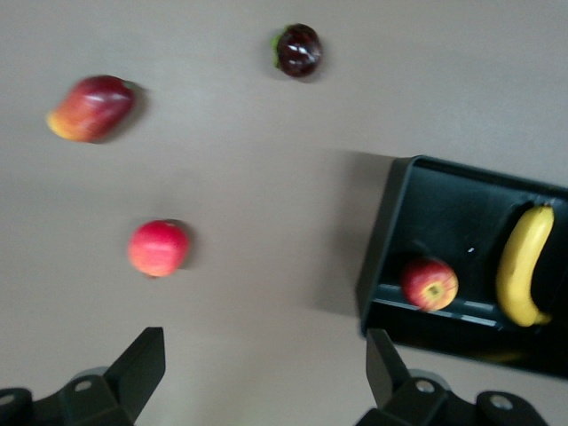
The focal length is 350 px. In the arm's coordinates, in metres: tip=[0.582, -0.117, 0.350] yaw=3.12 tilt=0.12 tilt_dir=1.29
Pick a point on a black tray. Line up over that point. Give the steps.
Black tray: pixel (453, 212)
Where the gripper would land: (287, 210)
Offset right in the image ~ 0.243 m
Offset up in the image ~ -0.006 m
Image right, in the arm's axes = (cos(yaw), sin(yaw)) = (cos(3.12), sin(3.12)) = (-1.000, 0.022)
Image up, in the arm's axes = (-sin(yaw), cos(yaw)) = (-0.022, -1.000)
Move = offset right * image right + offset up * image up = 0.243 * (-1.000, 0.022) + (-0.006) * (-0.022, -1.000) = (-0.243, 0.011) m
Target = tip + move = (0.582, -0.117) + (-0.243, 0.011) = (0.339, -0.106) m
Distance to move = sqrt((-0.243)**2 + 0.011**2) = 0.243 m
Lined up to begin with (within 0.02 m)? 0.243 >= 0.02, so no
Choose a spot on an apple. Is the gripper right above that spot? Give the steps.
Apple: pixel (429, 281)
Where the gripper would land: (287, 210)
Offset right in the image ~ 0.190 m
Offset up in the image ~ -0.087 m
Image right, in the arm's axes = (cos(yaw), sin(yaw)) = (cos(3.12), sin(3.12)) = (-1.000, 0.022)
Image up, in the arm's axes = (-sin(yaw), cos(yaw)) = (-0.022, -1.000)
Move = offset right * image right + offset up * image up = 0.190 * (-1.000, 0.022) + (-0.087) * (-0.022, -1.000) = (-0.188, 0.091) m
Target = tip + move = (0.582, -0.117) + (-0.188, 0.091) = (0.394, -0.026) m
Distance to move = sqrt((-0.188)**2 + 0.091**2) = 0.209 m
Lined up (within 0.02 m)? 0.209 >= 0.02, so no
